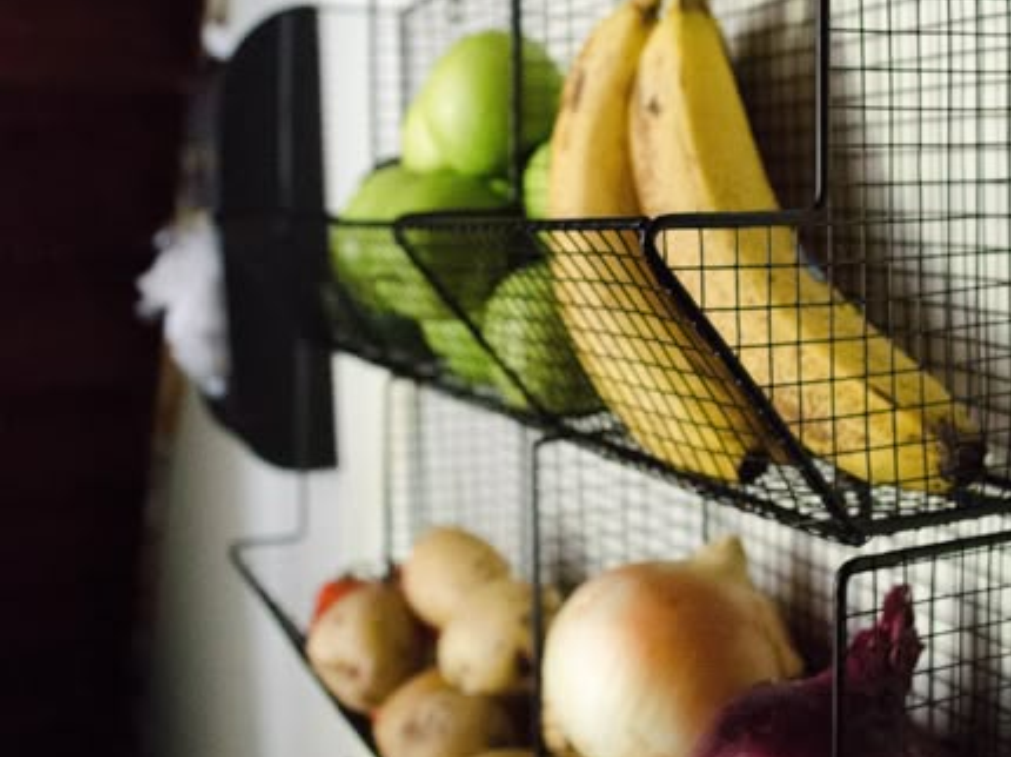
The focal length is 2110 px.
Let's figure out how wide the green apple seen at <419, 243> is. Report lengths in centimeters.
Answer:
About 6.9 cm, judging by the image.
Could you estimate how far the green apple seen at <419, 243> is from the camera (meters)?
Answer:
The camera is 0.767 m from the green apple seen at <419, 243>.
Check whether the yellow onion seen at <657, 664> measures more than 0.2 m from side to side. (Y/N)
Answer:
N
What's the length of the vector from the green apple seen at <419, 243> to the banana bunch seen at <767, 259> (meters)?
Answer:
I'd say 0.186 m.
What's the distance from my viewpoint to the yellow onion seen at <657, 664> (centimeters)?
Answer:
Close to 70.2 cm.
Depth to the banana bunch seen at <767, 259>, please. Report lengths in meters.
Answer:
Somewhere near 0.619 m.
